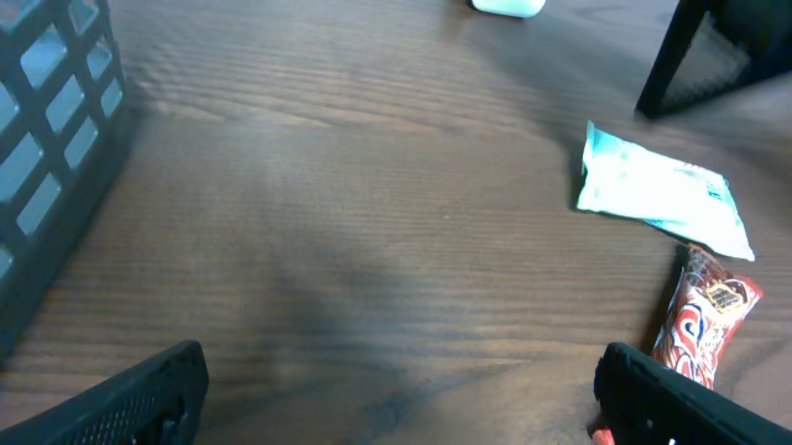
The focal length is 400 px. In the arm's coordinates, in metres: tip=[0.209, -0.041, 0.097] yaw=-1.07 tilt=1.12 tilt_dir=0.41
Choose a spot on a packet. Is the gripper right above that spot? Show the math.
Packet: pixel (647, 187)
Going straight down, the gripper lands at: (347, 442)
Gap right in the picture ≈ 0.212 m
Gap up in the picture ≈ 0.178 m
Picture right, in the arm's axes = (cos(yaw), sin(yaw)) = (cos(-1.07), sin(-1.07)) = (0.480, -0.877)
Picture up, in the arm's axes = (-sin(yaw), cos(yaw)) = (0.877, 0.480)
Move = gap right × picture right + gap up × picture up = 0.212 × (0.480, -0.877) + 0.178 × (0.877, 0.480) = (0.258, -0.100) m
Target = tip + move = (0.209, -0.041) + (0.258, -0.100) = (0.467, -0.141) m
Distance to move = √(0.258² + (-0.100)²) = 0.277 m
Lined up (within 0.02 m)? 0.277 ≥ 0.02, so no
